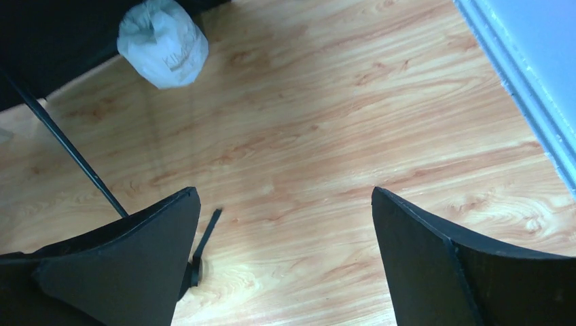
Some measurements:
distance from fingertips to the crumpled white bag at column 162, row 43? 40.8 cm
